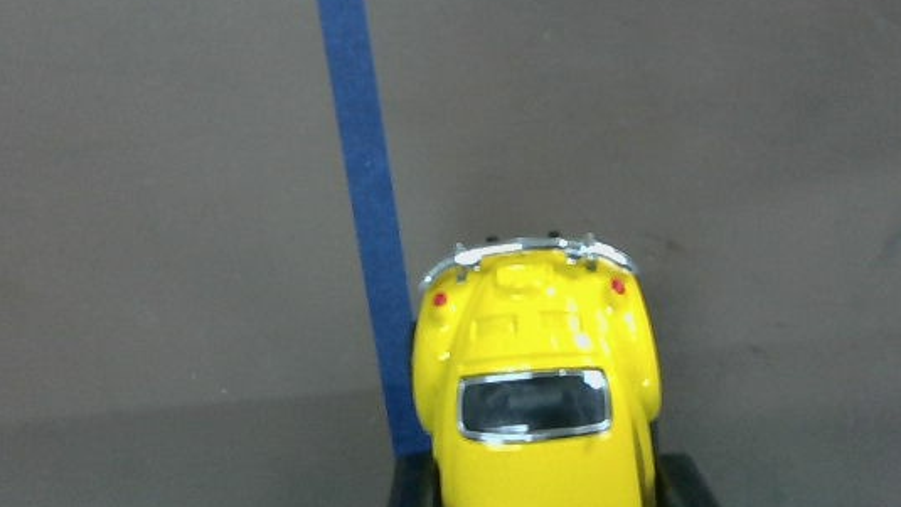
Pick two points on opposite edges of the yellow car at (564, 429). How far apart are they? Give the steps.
True size ≈ 4.0 cm
Endpoints: (434, 436), (649, 426)
Size in the image = √((649 - 434)² + (436 - 426)²) = 215 px
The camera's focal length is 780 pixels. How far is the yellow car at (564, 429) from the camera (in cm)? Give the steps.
Distance = focal length · true size / size in the image = 780 · 4.0 / 215 = 14.5 cm
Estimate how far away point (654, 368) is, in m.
0.151
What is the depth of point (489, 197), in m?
0.177
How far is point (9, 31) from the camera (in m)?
0.175
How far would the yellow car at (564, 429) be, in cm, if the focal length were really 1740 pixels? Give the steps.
Distance = focal length · true size / size in the image = 1740 · 4.0 / 215 = 32.4 cm
